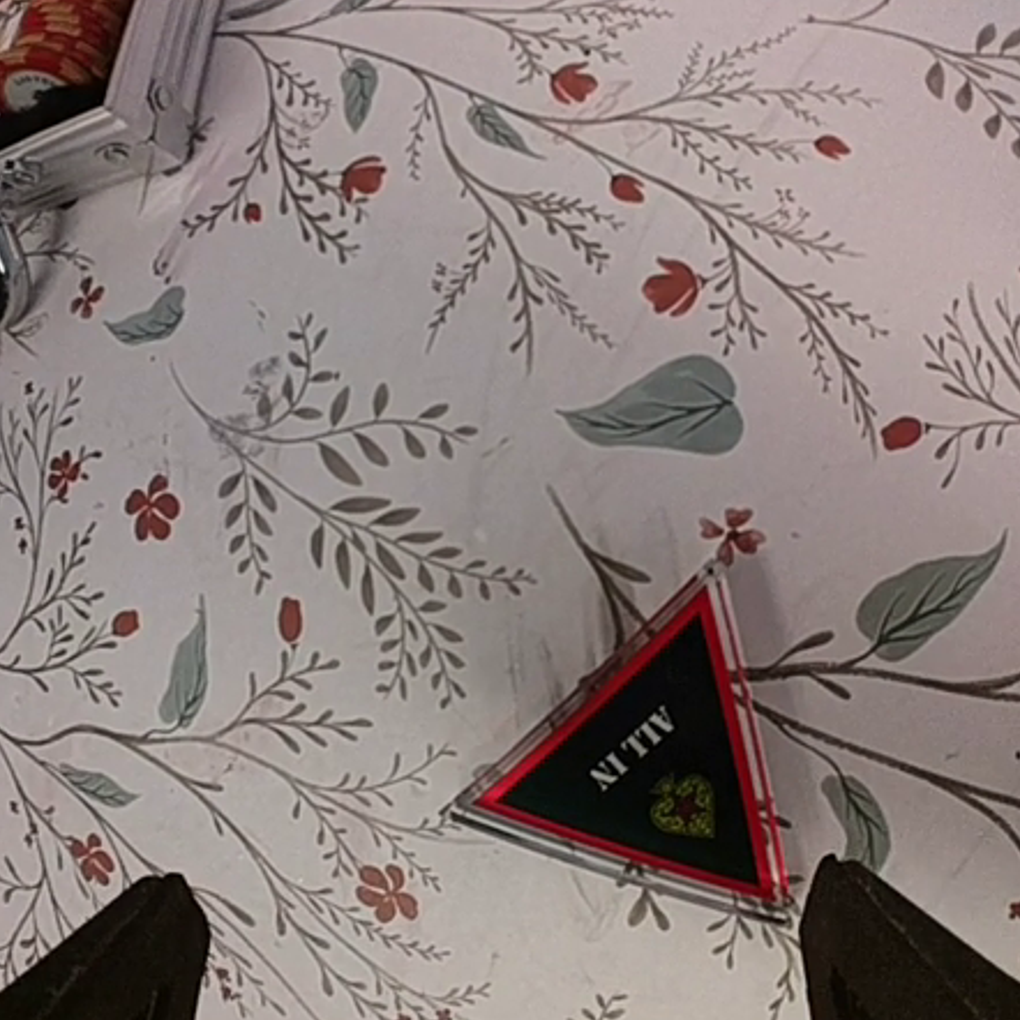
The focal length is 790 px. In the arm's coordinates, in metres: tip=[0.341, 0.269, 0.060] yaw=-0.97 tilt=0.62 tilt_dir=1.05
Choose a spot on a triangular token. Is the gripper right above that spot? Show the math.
Triangular token: at (647, 776)
Spot straight below the gripper: (575, 825)
Gap right in the image ≈ 0.013 m
Gap up in the image ≈ 0.010 m
Image right, in the arm's axes = (cos(yaw), sin(yaw)) = (cos(-0.97), sin(-0.97)) = (0.565, -0.825)
Image up, in the arm's axes = (-sin(yaw), cos(yaw)) = (0.825, 0.565)
Move = gap right * image right + gap up * image up = 0.013 * (0.565, -0.825) + 0.010 * (0.825, 0.565) = (0.016, -0.005) m
Goal = tip + move = (0.341, 0.269) + (0.016, -0.005) = (0.357, 0.264) m
Distance to move = sqrt(0.016^2 + (-0.005)^2) = 0.017 m
Lined up (within 0.02 m)? 0.017 < 0.02, so yes
